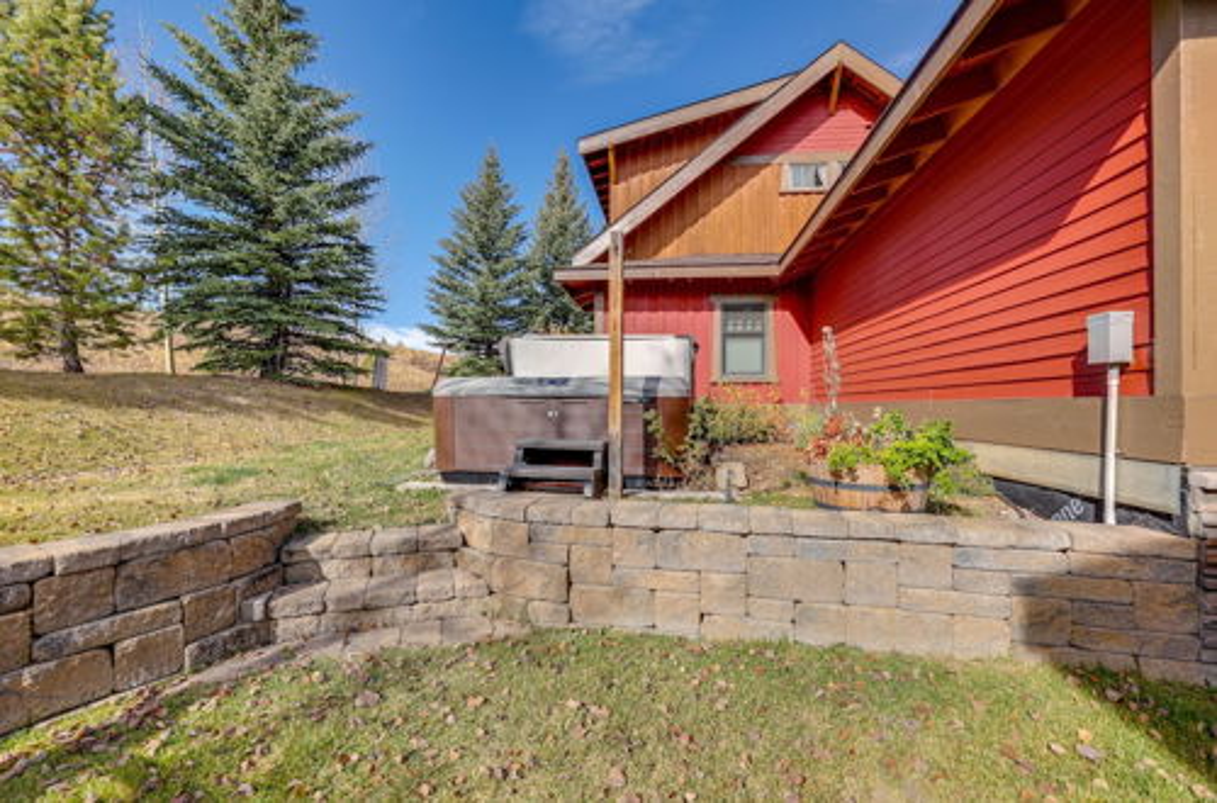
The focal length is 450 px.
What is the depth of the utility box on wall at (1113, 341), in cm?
247.9
